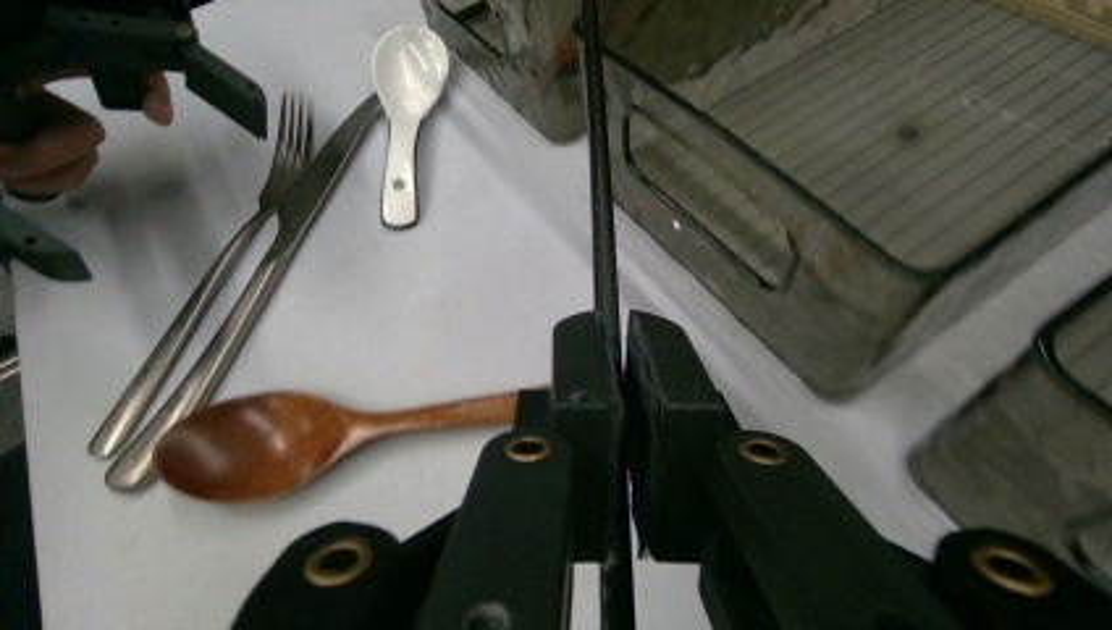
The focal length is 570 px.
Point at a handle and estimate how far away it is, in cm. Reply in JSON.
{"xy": [137, 397], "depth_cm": 23.3}
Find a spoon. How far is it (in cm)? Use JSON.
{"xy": [410, 53], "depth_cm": 32.1}
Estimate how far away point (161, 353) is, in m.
0.243
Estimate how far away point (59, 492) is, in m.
0.218
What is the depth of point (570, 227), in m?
0.256
